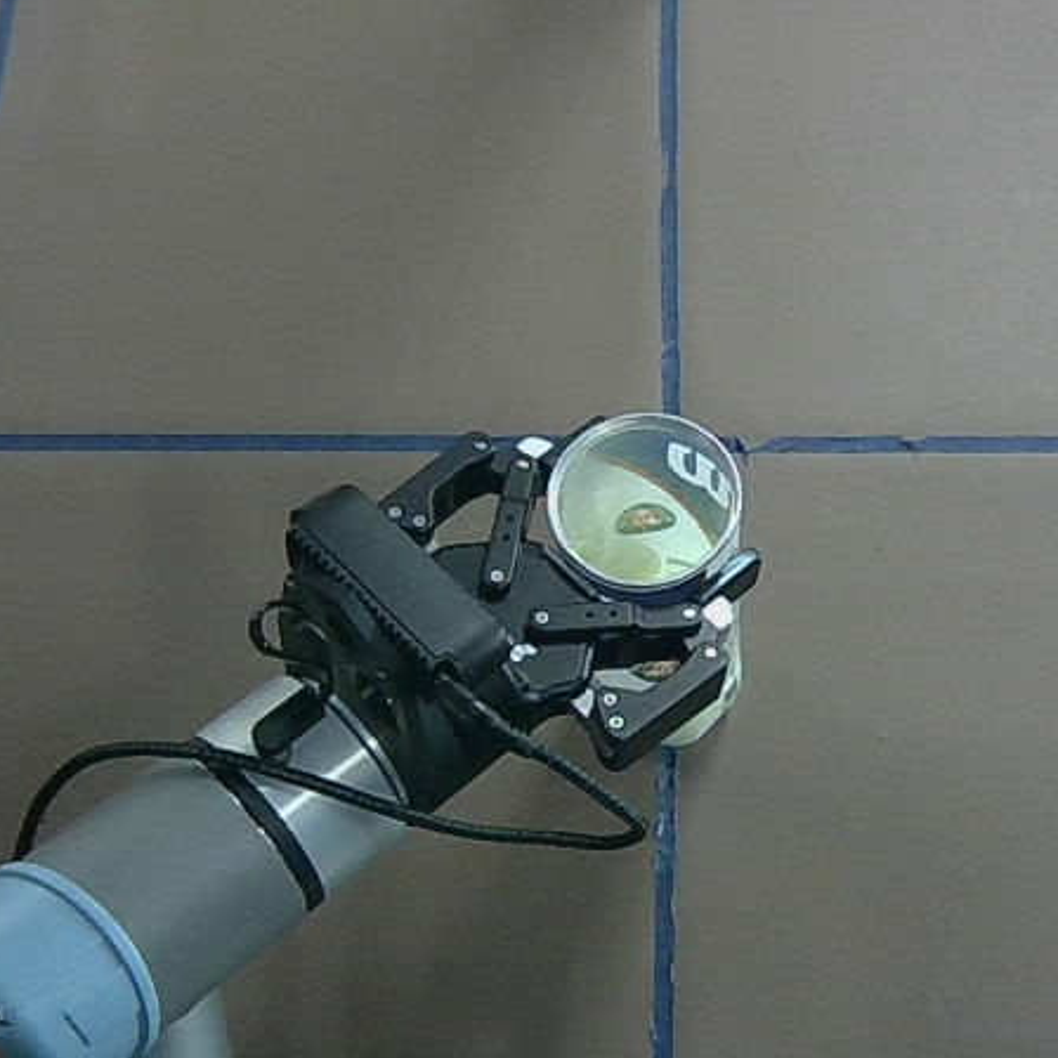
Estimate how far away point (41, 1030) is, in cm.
51.9
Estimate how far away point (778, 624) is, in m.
0.862
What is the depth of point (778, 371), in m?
0.914
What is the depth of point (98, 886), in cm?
53.2
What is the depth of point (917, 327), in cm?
92.8
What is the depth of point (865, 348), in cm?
92.2
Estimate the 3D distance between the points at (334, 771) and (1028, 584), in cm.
42.9
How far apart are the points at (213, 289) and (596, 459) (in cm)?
36.3
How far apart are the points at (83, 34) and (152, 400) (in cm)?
25.1
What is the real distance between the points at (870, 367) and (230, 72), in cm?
42.3
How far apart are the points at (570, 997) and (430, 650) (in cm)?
31.3
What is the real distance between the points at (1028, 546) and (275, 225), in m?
0.462
